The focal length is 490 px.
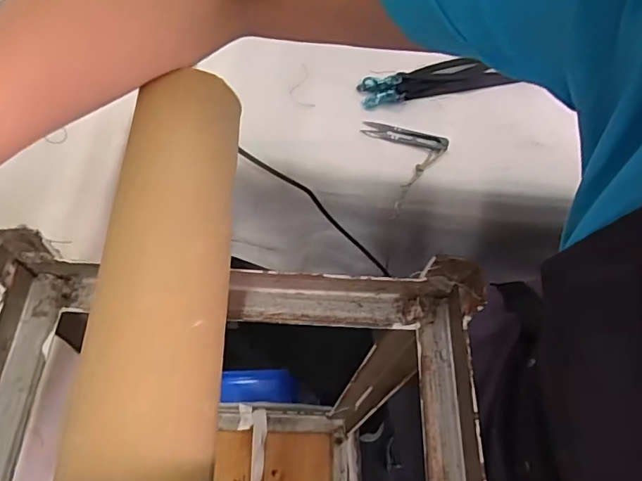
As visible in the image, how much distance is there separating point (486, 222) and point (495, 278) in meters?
0.144

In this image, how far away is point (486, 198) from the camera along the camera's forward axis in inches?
23.07

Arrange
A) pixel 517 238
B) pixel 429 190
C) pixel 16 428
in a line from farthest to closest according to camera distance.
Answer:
pixel 517 238
pixel 429 190
pixel 16 428

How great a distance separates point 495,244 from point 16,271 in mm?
554

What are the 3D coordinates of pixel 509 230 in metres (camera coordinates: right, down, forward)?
(0.241, -0.013, 0.633)

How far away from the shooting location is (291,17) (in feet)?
0.875

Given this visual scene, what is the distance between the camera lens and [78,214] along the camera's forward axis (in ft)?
1.290

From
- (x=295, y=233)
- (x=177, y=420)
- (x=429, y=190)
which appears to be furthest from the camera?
(x=295, y=233)

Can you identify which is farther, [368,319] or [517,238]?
[517,238]

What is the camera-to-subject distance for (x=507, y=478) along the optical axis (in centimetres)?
44.4

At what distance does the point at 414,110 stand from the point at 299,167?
0.167m

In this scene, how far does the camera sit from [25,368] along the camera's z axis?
279mm

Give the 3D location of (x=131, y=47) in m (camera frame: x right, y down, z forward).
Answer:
(-0.107, -0.109, 0.279)

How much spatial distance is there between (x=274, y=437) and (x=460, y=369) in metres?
0.481

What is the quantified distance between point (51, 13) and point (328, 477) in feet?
2.089

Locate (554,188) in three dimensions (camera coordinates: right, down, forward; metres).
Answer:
(0.274, -0.061, 0.580)

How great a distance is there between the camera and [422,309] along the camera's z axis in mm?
312

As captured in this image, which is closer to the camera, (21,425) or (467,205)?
(21,425)

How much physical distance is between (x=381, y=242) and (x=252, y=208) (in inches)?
7.37

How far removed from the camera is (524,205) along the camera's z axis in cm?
59.0

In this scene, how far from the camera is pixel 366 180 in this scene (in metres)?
0.591

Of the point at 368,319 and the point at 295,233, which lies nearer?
the point at 368,319

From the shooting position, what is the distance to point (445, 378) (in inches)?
11.46
